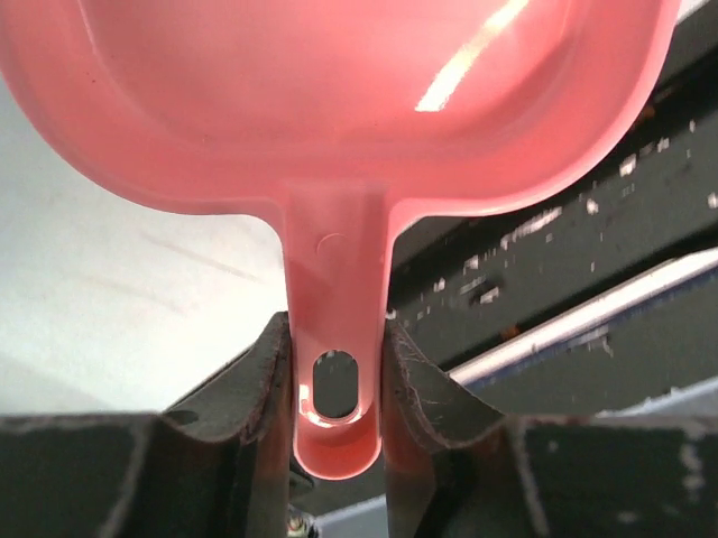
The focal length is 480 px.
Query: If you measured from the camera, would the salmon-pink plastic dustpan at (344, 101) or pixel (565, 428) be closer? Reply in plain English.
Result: That would be pixel (565, 428).
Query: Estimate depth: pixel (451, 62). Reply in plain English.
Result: Roughly 5.1 inches.
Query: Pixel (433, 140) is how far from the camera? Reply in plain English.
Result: About 5.2 inches from the camera.
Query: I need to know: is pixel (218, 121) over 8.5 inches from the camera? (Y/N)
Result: N
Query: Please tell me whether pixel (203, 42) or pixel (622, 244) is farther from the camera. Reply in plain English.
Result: It would be pixel (622, 244).
